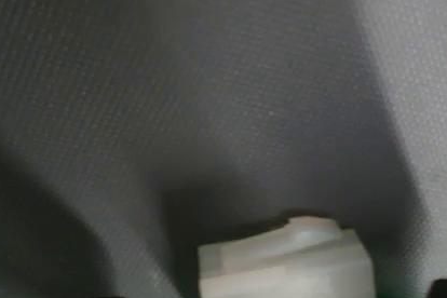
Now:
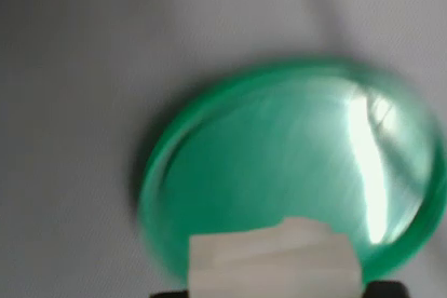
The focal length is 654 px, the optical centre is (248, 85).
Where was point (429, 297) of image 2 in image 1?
out of view
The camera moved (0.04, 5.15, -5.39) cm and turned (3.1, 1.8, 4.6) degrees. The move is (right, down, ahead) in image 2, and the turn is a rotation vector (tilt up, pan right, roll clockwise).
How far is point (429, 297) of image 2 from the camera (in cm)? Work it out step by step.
In image 1: out of view, so can't triangulate
Depth ≈ 23.8 cm
